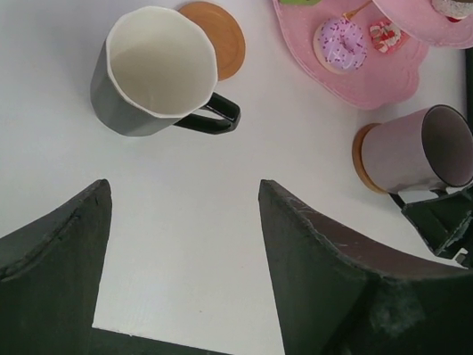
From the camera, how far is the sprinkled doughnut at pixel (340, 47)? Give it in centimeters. 44.5 centimeters
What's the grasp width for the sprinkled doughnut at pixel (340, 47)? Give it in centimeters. 6.3 centimeters
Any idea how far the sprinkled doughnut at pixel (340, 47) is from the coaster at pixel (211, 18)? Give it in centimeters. 15.6 centimeters
